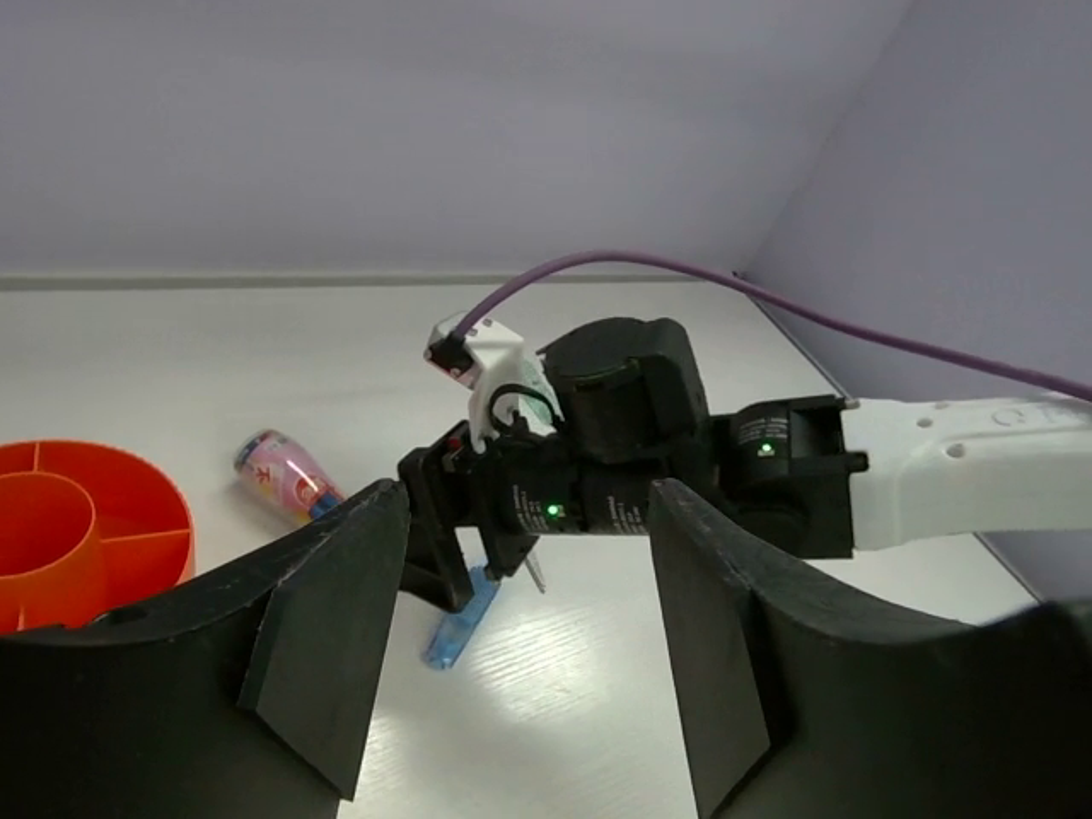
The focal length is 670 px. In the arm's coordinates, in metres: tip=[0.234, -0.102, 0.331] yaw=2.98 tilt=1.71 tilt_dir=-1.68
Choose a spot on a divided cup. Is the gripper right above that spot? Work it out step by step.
Divided cup: pixel (69, 531)
Spot straight below the gripper: below the picture
Error right in the picture ≈ -0.184 m
Error up in the picture ≈ 0.118 m
Picture right, in the arm's axes = (cos(yaw), sin(yaw)) = (cos(2.98), sin(2.98)) = (-0.987, 0.161)
Picture up, in the arm's axes = (-sin(yaw), cos(yaw)) = (-0.161, -0.987)
Move = error right × picture right + error up × picture up = -0.184 × (-0.987, 0.161) + 0.118 × (-0.161, -0.987) = (0.163, -0.146) m
Target = tip + move = (0.234, -0.102) + (0.163, -0.146) = (0.397, -0.248) m
Distance to move = √(0.163² + (-0.146)²) = 0.219 m
Lined up (within 0.02 m)? 0.219 ≥ 0.02, so no
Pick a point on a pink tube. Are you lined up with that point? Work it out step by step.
Pink tube: pixel (292, 480)
Spot straight below the gripper: below the picture
Error right in the picture ≈ -0.095 m
Error up in the picture ≈ 0.220 m
Picture right, in the arm's axes = (cos(yaw), sin(yaw)) = (cos(2.98), sin(2.98)) = (-0.987, 0.161)
Picture up, in the arm's axes = (-sin(yaw), cos(yaw)) = (-0.161, -0.987)
Move = error right × picture right + error up × picture up = -0.095 × (-0.987, 0.161) + 0.220 × (-0.161, -0.987) = (0.058, -0.232) m
Target = tip + move = (0.234, -0.102) + (0.058, -0.232) = (0.292, -0.334) m
Distance to move = √(0.058² + (-0.232)²) = 0.239 m
Lined up (within 0.02 m)? 0.239 ≥ 0.02, so no
